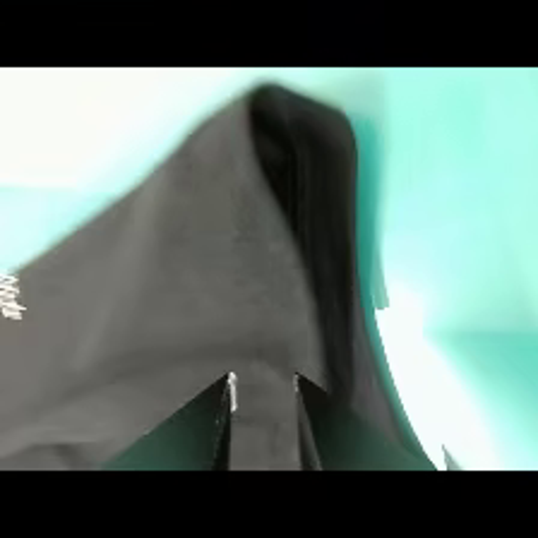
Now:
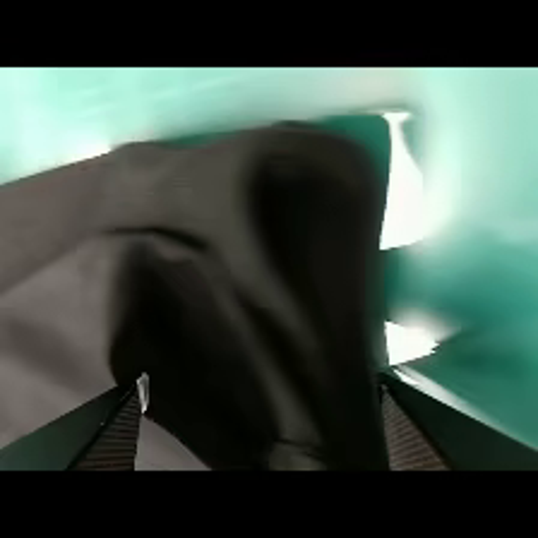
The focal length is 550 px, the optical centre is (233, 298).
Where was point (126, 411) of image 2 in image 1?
on the gripper
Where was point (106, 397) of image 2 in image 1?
on the gripper
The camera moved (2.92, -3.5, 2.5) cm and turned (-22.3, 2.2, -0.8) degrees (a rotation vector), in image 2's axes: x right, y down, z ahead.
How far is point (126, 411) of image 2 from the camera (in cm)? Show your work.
In image 1: it moves with the camera, so can't triangulate
Estimated depth ≈ 14.8 cm
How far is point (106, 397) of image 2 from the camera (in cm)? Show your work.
In image 1: it moves with the camera, so can't triangulate
Estimated depth ≈ 14.8 cm
